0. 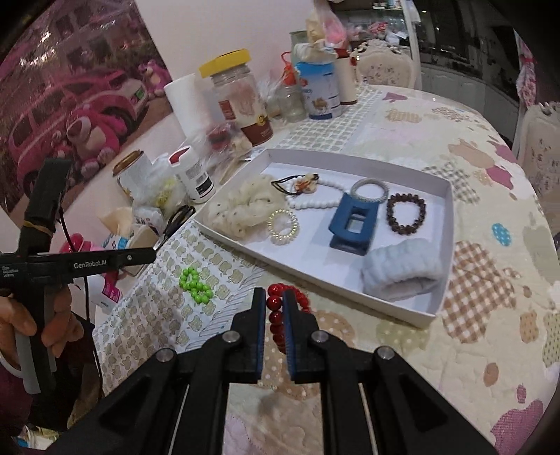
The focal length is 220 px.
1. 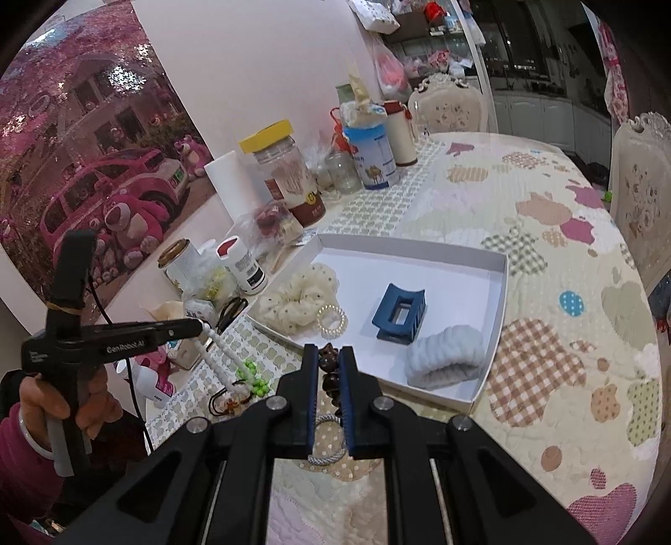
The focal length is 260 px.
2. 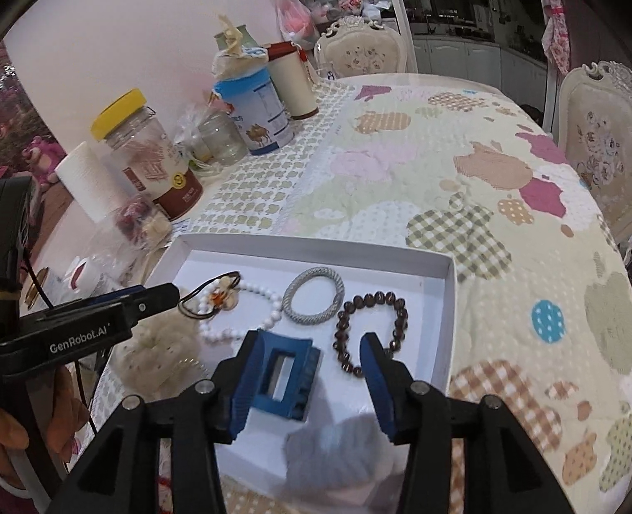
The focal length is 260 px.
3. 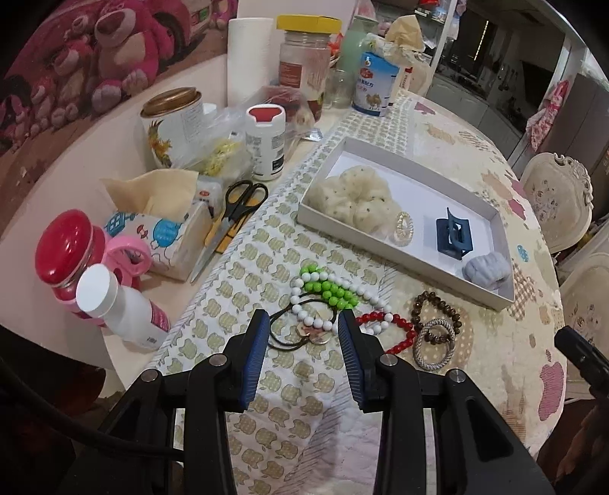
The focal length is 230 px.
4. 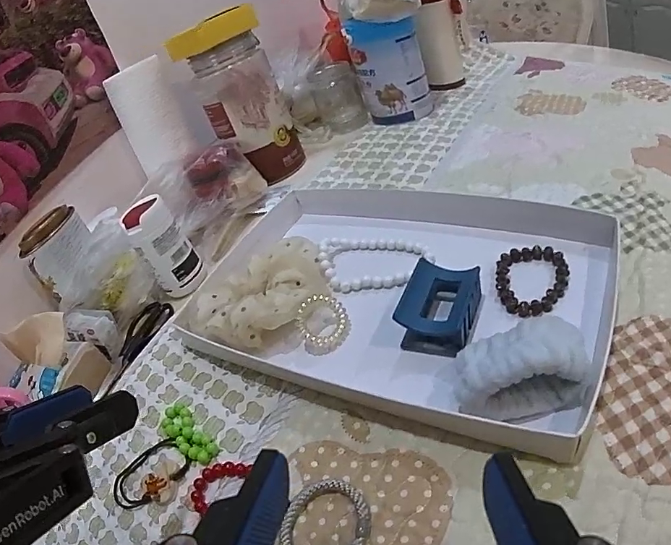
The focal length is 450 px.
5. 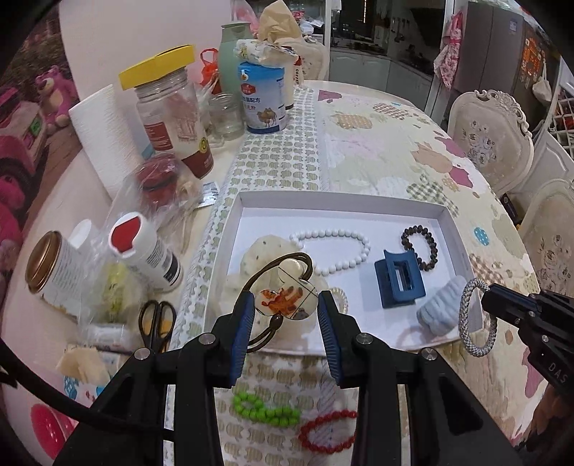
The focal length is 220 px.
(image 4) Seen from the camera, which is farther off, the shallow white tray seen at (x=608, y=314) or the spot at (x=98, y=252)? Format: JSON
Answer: {"answer": "spot at (x=98, y=252)"}
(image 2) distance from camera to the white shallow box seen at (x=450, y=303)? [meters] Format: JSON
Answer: {"answer_m": 0.175}
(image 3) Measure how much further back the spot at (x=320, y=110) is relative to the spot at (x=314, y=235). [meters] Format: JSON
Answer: {"answer_m": 0.173}
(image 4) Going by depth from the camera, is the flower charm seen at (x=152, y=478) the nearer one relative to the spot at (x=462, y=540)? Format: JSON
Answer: {"answer": false}
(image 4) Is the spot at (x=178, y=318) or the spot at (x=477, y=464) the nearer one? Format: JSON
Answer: {"answer": "spot at (x=477, y=464)"}
